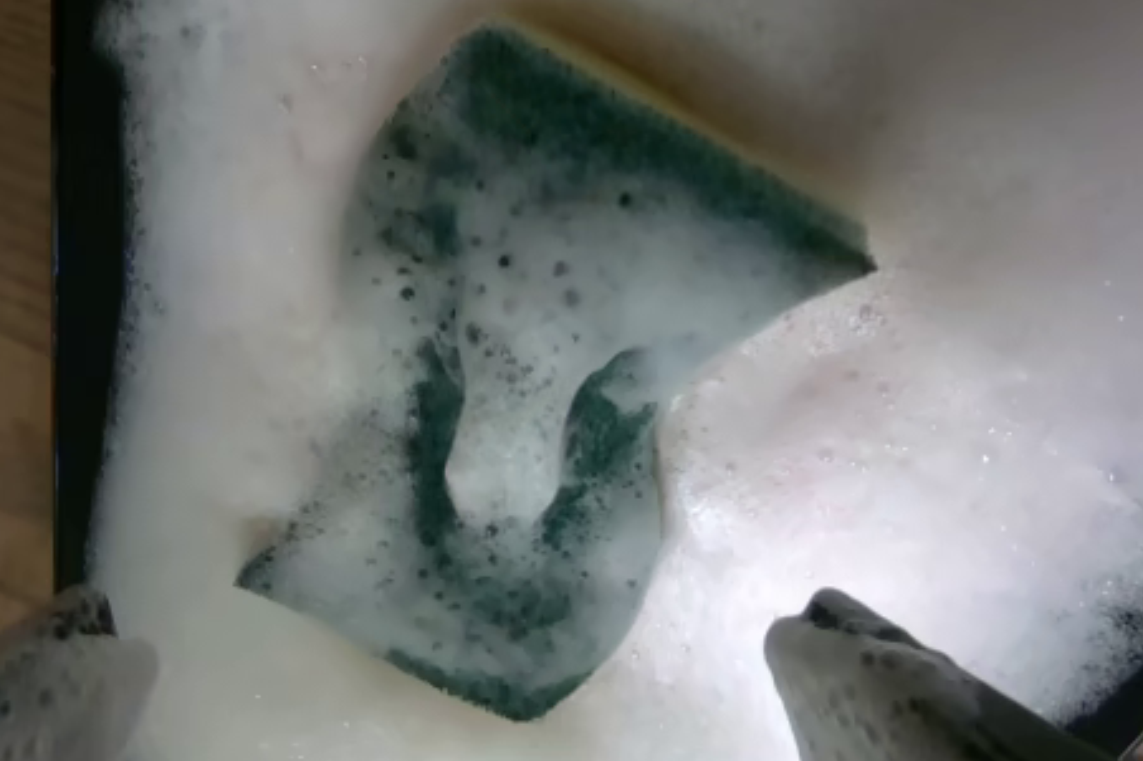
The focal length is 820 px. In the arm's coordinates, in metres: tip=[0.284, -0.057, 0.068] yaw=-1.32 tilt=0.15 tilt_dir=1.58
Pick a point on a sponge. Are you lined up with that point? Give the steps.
Sponge: at (577, 372)
Where the gripper would land: (493, 429)
Error right in the picture ~ 0.013 m
Error up in the picture ~ 0.011 m
Picture right, in the arm's axes = (cos(yaw), sin(yaw)) = (cos(-1.32), sin(-1.32)) = (0.248, -0.969)
Picture up, in the arm's axes = (-sin(yaw), cos(yaw)) = (0.969, 0.248)
Move = error right * picture right + error up * picture up = 0.013 * (0.248, -0.969) + 0.011 * (0.969, 0.248) = (0.014, -0.010) m
Target = tip + move = (0.284, -0.057) + (0.014, -0.010) = (0.298, -0.067) m
Length of the move = sqrt(0.014**2 + (-0.010)**2) = 0.017 m
Lined up (within 0.02 m)? 0.017 < 0.02, so yes
